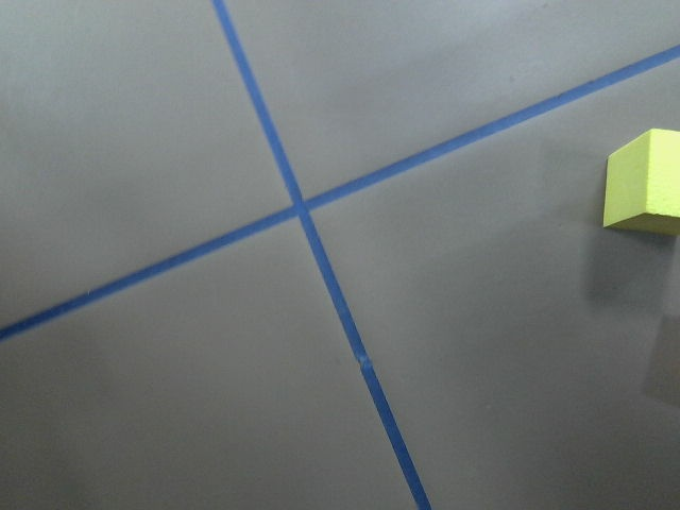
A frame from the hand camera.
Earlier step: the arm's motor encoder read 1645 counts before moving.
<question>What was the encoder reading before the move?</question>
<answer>1645 counts</answer>
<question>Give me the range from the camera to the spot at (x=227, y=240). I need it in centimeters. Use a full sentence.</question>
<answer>The depth of the spot at (x=227, y=240) is 41.0 cm.</answer>
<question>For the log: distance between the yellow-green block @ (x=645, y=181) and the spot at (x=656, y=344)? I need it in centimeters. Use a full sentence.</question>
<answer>The real-world distance between the yellow-green block @ (x=645, y=181) and the spot at (x=656, y=344) is approximately 13.3 cm.</answer>
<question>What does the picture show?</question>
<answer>A gray surface with two crossing strips of blue tape and a yellow-green block at the right edge.</answer>
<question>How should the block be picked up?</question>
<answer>Grip it gently but firmly on two opposite flat sides and lift straight up.</answer>
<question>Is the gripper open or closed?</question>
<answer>I can't tell, because no gripper fingers are visible in the photo.</answer>
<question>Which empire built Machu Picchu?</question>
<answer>The Inca Empire built Machu Picchu.</answer>
